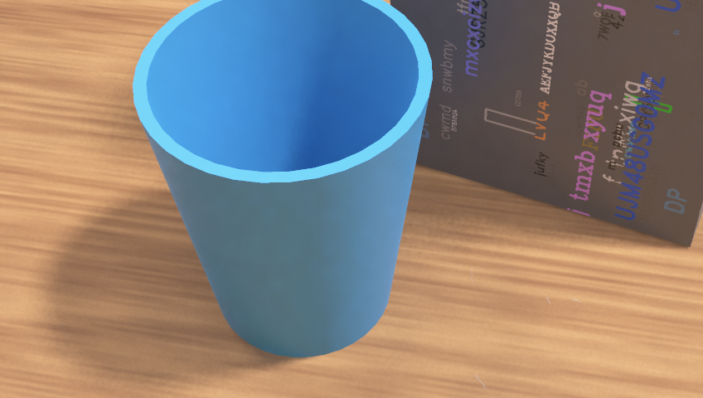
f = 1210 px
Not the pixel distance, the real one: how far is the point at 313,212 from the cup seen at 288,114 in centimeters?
approximately 6.2cm
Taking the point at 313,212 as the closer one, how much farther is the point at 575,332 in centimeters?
approximately 5.6cm
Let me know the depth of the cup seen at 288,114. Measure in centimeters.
approximately 31.2cm
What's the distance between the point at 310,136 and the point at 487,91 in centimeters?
approximately 4.8cm
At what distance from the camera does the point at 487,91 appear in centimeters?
approximately 32.0cm
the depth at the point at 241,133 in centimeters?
approximately 31.0cm
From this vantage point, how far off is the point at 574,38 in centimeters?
approximately 29.4cm
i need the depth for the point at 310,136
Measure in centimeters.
approximately 31.6cm
